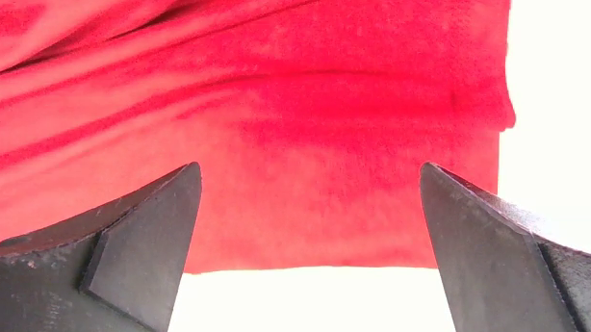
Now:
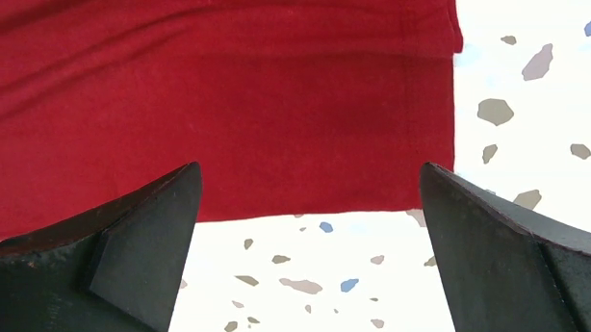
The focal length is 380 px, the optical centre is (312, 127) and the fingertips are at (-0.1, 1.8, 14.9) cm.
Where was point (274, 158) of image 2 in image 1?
[315, 215]
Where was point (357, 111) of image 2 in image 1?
[401, 174]
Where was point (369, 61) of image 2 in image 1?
[416, 127]
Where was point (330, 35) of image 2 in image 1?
[378, 102]
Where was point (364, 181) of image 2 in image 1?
[405, 238]
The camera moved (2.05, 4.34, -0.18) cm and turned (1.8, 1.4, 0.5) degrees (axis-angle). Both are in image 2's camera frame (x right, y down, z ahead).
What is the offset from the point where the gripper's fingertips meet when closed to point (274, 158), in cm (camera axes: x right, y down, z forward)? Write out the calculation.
Same point in image 1: (315, 215)
Lens distortion: small
Without the rotation = (315, 215) rotated by (-1.8, -1.4, -0.5) degrees = (307, 228)
Disparity in y = 228 - 158 = 70 px
Pixels from centre = 228 - 127 = 101 px
Depth = (focal length * move down - pixels from centre * move ahead) / disparity = (380 * 4.34 - 101 * (-0.18)) / 70 = (1649.2 - (-18.18)) / 70 = 1667.38 / 70 = 23.8 cm
Right of the camera = (x - centre x) * depth / focal length = (274 - 312) * 23.8 / 380 = -2.4 cm
Down from the camera = (y - centre y) * depth / focal length = (158 - 127) * 23.8 / 380 = 1.9 cm
From the fingertips = (right, down, depth) - fingertips = (-2.4, 1.9, 23.8) - (-0.1, 1.8, 14.9) = (-2.3, 0.1, 8.9) cm
Between the fingers? no
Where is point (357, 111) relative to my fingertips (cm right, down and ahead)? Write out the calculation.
Same point in image 1: (401, 174)
Lens distortion: small
Without the rotation = (401, 174) rotated by (-1.8, -1.4, -0.5) degrees = (392, 185)
Disparity in y = 185 - 111 = 74 px
Pixels from centre = 185 - 127 = 58 px
Depth = (focal length * move down - pixels from centre * move ahead) / disparity = (380 * 4.34 - 58 * (-0.18)) / 74 = (1649.2 - (-10.44)) / 74 = 1659.64 / 74 = 22.4 cm
Right of the camera = (x - centre x) * depth / focal length = (357 - 312) * 22.4 / 380 = 2.7 cm
Down from the camera = (y - centre y) * depth / focal length = (111 - 127) * 22.4 / 380 = -0.9 cm
From the fingertips = (right, down, depth) - fingertips = (2.7, -0.9, 22.4) - (-0.1, 1.8, 14.9) = (2.8, -2.7, 7.5) cm
Between the fingers? no
